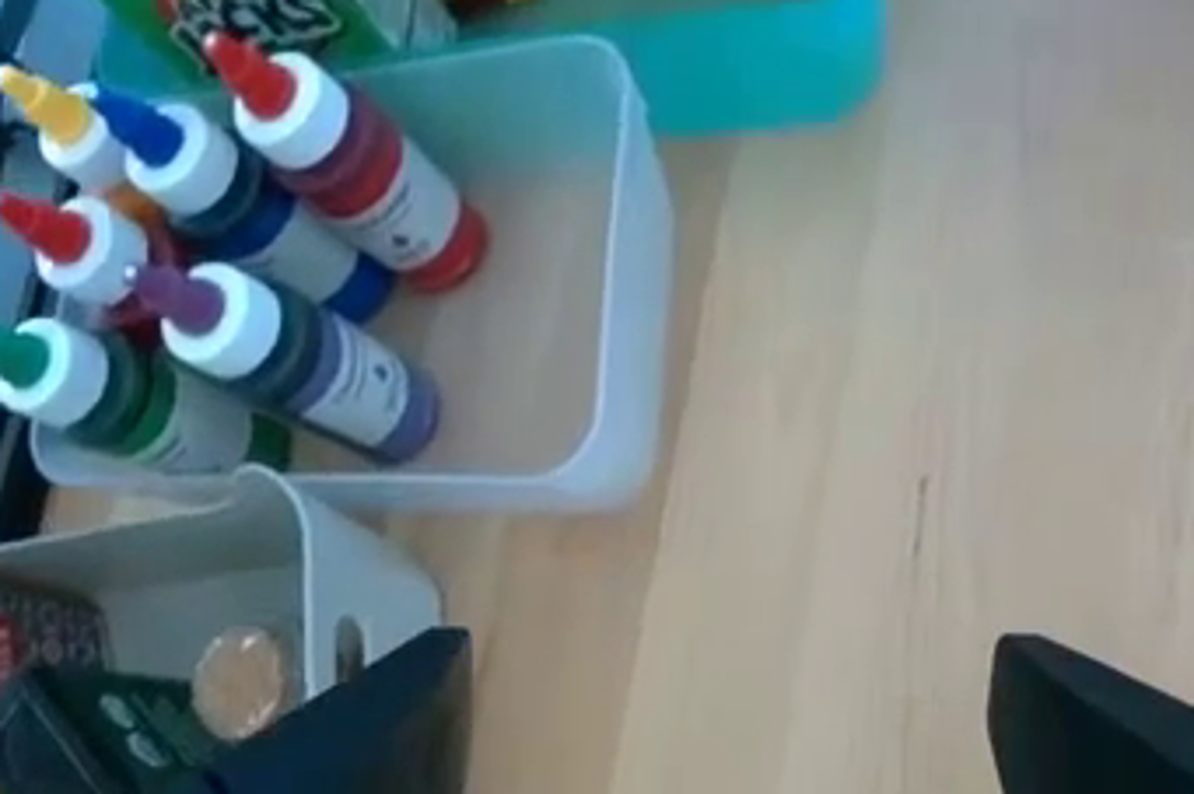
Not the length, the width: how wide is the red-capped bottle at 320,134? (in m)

0.032

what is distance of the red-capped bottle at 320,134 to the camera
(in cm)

30.1

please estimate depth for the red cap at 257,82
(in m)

0.288

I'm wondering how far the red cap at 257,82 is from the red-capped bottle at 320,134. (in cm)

2.1

